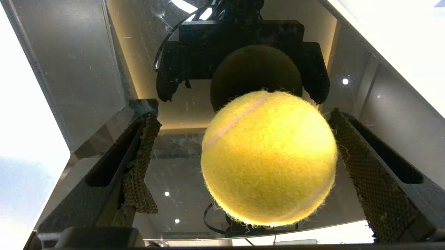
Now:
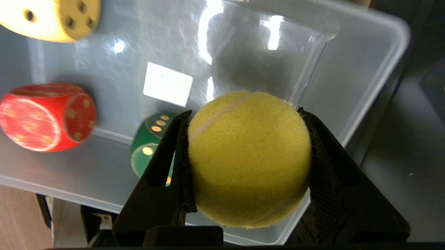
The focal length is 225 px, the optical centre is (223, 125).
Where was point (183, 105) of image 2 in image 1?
out of view
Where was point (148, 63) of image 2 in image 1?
out of view
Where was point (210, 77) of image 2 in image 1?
out of view
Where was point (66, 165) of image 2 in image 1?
out of view
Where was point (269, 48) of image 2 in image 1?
out of view
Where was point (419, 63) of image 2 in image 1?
out of view
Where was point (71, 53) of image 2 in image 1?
out of view
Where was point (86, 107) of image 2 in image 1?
out of view
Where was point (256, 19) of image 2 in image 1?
out of view
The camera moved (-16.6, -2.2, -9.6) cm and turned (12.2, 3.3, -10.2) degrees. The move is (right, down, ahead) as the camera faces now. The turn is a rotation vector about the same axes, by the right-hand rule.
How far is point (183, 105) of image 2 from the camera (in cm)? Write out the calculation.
In image 1: out of view, so can't triangulate
Depth: about 21.6 cm
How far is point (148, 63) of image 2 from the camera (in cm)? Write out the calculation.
In image 1: out of view, so can't triangulate
Depth: about 20.3 cm
